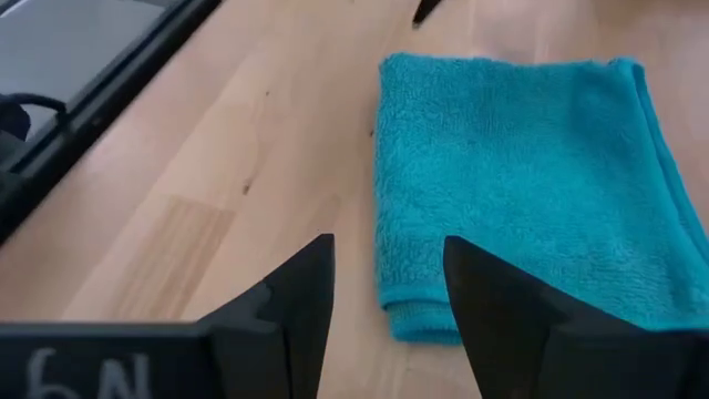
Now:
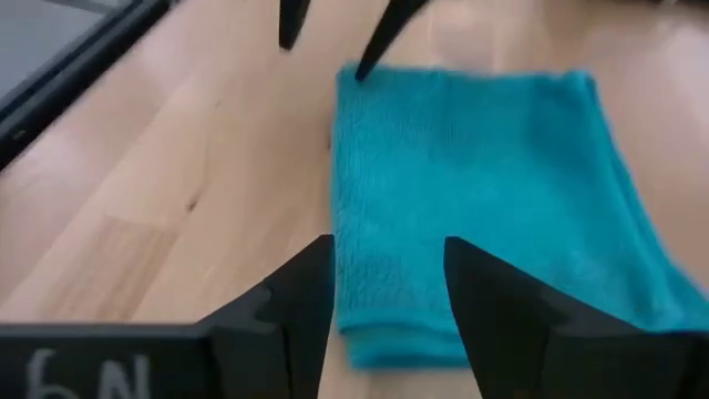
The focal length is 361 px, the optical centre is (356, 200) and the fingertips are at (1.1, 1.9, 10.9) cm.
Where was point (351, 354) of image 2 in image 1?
[392, 327]
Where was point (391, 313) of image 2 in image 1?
[430, 291]
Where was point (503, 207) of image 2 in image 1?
[542, 197]
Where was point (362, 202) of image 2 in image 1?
[405, 188]
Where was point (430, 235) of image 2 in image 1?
[469, 220]
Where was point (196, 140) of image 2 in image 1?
[249, 127]
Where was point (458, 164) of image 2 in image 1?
[498, 152]
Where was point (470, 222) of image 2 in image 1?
[508, 208]
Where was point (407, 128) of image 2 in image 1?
[448, 116]
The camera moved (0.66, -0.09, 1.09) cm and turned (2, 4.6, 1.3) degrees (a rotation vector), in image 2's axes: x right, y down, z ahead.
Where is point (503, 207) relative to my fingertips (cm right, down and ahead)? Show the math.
Match in image 1: (542, 197)
Lens distortion: small
Without the rotation = (542, 197) rotated by (-2, -4.6, -1.3) degrees = (507, 206)
Shift in x = 507 - 503 = 4 px, too small to triangulate
Estimated depth ≈ 17.3 cm
Right of the camera = (x - centre x) * depth / focal length = (503 - 356) * 17.3 / 361 = 7.0 cm
Down from the camera = (y - centre y) * depth / focal length = (207 - 200) * 17.3 / 361 = 0.3 cm
From the fingertips = (right, down, depth) - fingertips = (7.0, 0.3, 17.3) - (1.1, 1.9, 10.9) = (5.9, -1.6, 6.4) cm
Between the fingers? no
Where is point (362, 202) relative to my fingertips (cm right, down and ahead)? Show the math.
Match in image 1: (405, 188)
Lens distortion: small
Without the rotation = (405, 188) rotated by (-2, -4.6, -1.3) degrees = (376, 200)
Shift in x = 376 - 362 = 14 px
Pixels from centre = 376 - 356 = 20 px
Depth = (focal length * move right - pixels from centre * move ahead) / shift = (361 * 0.66 - 20 * 1.09) / 14 = (238.26 - 21.8) / 14 = 216.46 / 14 = 15.5 cm
Right of the camera = (x - centre x) * depth / focal length = (362 - 356) * 15.5 / 361 = 0.3 cm
Down from the camera = (y - centre y) * depth / focal length = (202 - 200) * 15.5 / 361 = 0.1 cm
From the fingertips = (right, down, depth) - fingertips = (0.3, 0.1, 15.5) - (1.1, 1.9, 10.9) = (-0.8, -1.8, 4.6) cm
Between the fingers? no
